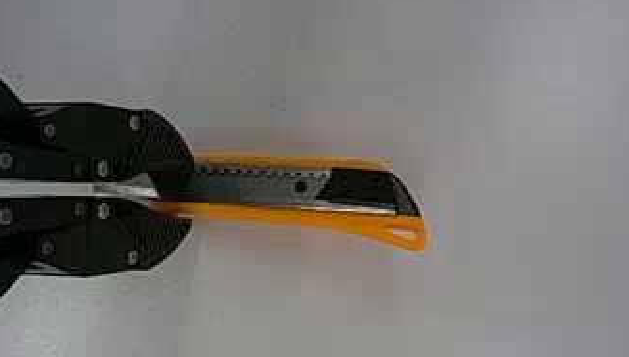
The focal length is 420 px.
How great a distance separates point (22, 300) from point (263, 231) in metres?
0.109

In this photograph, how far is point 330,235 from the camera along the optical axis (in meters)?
0.205

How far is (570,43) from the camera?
0.770ft

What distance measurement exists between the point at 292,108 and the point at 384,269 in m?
0.092

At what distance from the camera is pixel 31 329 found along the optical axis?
180 millimetres

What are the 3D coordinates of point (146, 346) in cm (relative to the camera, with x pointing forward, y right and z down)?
(18.7, -7.6, 7.6)

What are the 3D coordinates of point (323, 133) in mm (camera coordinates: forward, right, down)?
(207, 4, -22)

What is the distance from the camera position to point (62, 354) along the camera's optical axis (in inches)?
7.13

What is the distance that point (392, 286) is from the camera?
0.682 ft

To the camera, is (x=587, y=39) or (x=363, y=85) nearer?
(x=363, y=85)

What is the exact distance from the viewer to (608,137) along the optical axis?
23.5 centimetres

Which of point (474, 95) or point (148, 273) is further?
point (474, 95)

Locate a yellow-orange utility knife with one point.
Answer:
[261, 187]

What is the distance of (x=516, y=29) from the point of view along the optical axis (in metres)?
0.229

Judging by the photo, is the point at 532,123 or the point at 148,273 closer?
the point at 148,273

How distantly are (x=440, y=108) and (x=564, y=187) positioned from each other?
3.29 inches

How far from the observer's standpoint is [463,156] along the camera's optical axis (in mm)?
219

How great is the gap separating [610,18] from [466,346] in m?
0.204
